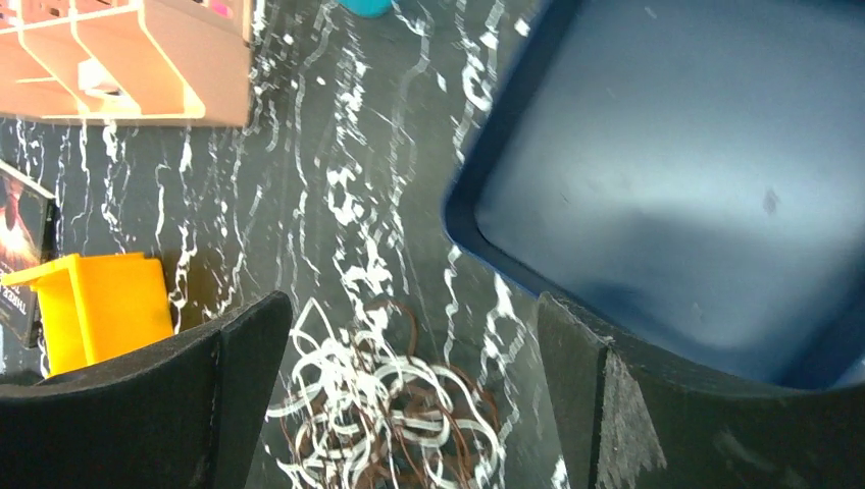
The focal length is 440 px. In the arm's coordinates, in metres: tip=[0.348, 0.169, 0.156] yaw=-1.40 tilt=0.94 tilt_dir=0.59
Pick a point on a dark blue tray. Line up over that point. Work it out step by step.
Dark blue tray: at (656, 196)
Going straight down, the gripper lands at: (512, 272)
Offset right in the image: about 0.071 m
Offset up in the image: about 0.042 m
Image right, in the arm's axes = (cos(yaw), sin(yaw)) = (cos(-1.40), sin(-1.40)) = (0.170, -0.985)
Image up, in the arm's axes = (-sin(yaw), cos(yaw)) = (0.985, 0.170)
Move = offset right * image right + offset up * image up = 0.071 * (0.170, -0.985) + 0.042 * (0.985, 0.170) = (0.053, -0.063) m
New position = tip + move = (0.348, 0.169) + (0.053, -0.063) = (0.401, 0.106) m
Distance to move = sqrt(0.053^2 + (-0.063)^2) = 0.082 m
Already lined up (within 0.02 m)? 0.082 >= 0.02, so no
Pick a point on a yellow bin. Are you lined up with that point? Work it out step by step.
Yellow bin: at (103, 295)
Going straight down, the gripper lands at: (512, 272)
Offset right in the image: about -0.357 m
Offset up in the image: about -0.033 m
Image right, in the arm's axes = (cos(yaw), sin(yaw)) = (cos(-1.40), sin(-1.40)) = (0.170, -0.985)
Image up, in the arm's axes = (-sin(yaw), cos(yaw)) = (0.985, 0.170)
Move = offset right * image right + offset up * image up = -0.357 * (0.170, -0.985) + (-0.033) * (0.985, 0.170) = (-0.093, 0.346) m
New position = tip + move = (0.348, 0.169) + (-0.093, 0.346) = (0.255, 0.515) m
Distance to move = sqrt((-0.093)^2 + 0.346^2) = 0.358 m
Lined up (within 0.02 m)? 0.358 >= 0.02, so no
